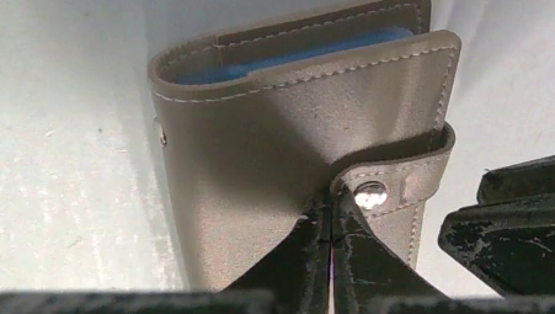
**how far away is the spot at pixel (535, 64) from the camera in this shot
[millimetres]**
169 millimeters

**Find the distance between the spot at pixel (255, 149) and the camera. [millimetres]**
126 millimeters

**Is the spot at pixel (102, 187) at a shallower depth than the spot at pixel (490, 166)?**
Yes

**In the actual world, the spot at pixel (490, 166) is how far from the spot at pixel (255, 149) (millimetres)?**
108 millimeters

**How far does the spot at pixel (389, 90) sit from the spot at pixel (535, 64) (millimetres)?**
73 millimeters

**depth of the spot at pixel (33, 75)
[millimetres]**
115 millimeters

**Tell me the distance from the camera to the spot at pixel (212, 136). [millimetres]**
120 millimeters

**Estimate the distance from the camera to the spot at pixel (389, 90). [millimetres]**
129 millimeters

